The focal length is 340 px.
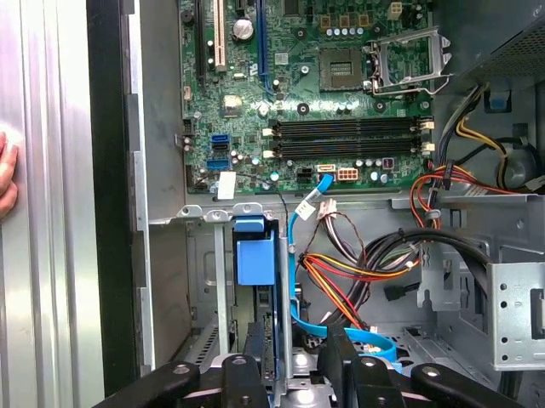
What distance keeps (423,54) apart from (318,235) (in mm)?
204

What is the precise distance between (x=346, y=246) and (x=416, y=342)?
107 millimetres

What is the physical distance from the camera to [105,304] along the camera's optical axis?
0.18 meters

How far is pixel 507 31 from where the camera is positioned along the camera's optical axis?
0.23 m

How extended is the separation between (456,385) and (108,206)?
0.17 m

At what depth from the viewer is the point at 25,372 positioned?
1.202ft

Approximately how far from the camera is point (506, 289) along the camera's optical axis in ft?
0.61

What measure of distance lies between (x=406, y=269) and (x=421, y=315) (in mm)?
92

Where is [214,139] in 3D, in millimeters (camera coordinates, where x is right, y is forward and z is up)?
(-57, 327, 67)

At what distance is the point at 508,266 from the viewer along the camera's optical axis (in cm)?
18.5

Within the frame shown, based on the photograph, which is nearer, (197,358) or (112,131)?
(112,131)

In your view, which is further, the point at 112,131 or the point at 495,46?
the point at 495,46

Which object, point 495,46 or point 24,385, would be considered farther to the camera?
point 24,385

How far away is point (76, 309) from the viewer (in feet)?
1.20

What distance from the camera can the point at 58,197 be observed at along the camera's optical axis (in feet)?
1.19

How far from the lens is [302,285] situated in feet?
1.14

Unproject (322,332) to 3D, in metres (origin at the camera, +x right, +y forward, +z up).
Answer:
(0.036, 0.243, -0.090)
